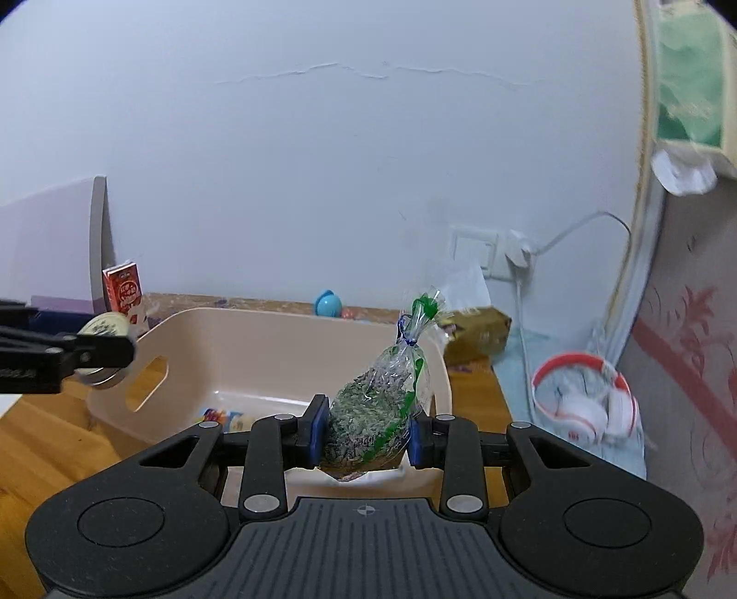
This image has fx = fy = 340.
Operator: In three-dimensional space, how far apart are the surface at (110, 136) and the surface at (554, 145)? Round it.
Robot: The distance is about 94 cm.
Operator: Does the surface at (382, 399) appear closer to the camera than the surface at (554, 145) in this picture?
Robot: yes
Operator: Work out how far the surface at (387, 144) is from the camera's viewpoint. Round it.
Robot: 54 cm.
Operator: Guess how far the surface at (110, 136) is from the lens. Round it.
Robot: Roughly 54 cm from the viewpoint.
Operator: What's the camera-distance offset of the surface at (589, 207) beyond the surface at (449, 75)? Round it.
Robot: Approximately 7 cm.
Operator: Is the surface at (317, 145) out past 27 cm from the camera?
Robot: yes
Operator: How far apart are the surface at (589, 207) and the surface at (387, 144) in real space, point to point? Round it.
Robot: They're about 41 cm apart.
